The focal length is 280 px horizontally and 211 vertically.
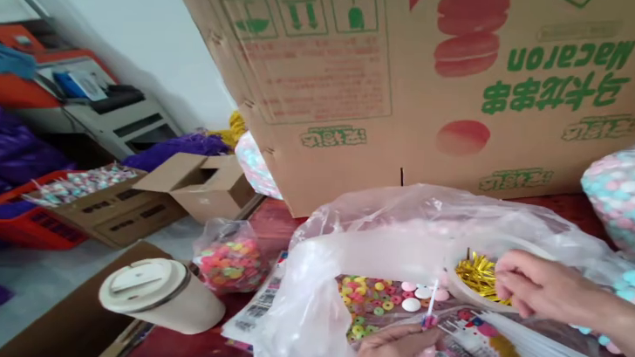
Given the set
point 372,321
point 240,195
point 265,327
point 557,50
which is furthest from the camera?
point 240,195

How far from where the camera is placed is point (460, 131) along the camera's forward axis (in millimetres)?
476

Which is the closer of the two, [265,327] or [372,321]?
[265,327]

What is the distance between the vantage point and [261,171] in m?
0.679

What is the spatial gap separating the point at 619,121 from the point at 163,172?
1.823m

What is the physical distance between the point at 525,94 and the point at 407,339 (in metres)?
0.504

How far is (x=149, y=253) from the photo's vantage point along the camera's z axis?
96.2 cm

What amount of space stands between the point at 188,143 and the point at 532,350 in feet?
7.491

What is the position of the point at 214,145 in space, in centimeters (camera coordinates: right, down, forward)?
(-65.2, -25.6, 221.3)

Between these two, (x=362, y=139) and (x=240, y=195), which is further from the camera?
(x=240, y=195)

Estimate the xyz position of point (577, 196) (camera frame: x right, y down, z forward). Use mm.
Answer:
(599, 41, 535)

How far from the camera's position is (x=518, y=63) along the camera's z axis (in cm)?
41.1

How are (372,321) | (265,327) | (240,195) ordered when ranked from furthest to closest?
(240,195)
(372,321)
(265,327)

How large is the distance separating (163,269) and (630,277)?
2.033 ft

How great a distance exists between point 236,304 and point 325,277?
0.277 metres

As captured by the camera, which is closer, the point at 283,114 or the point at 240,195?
the point at 283,114

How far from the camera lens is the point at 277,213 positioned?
68.1 cm

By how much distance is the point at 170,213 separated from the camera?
181.1 cm

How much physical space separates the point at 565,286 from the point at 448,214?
0.261 meters

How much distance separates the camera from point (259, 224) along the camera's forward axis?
0.643 m

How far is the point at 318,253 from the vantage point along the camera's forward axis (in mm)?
270

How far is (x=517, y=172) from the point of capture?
0.521 m

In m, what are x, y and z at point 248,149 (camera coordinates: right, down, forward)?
(-0.146, -0.077, 0.725)
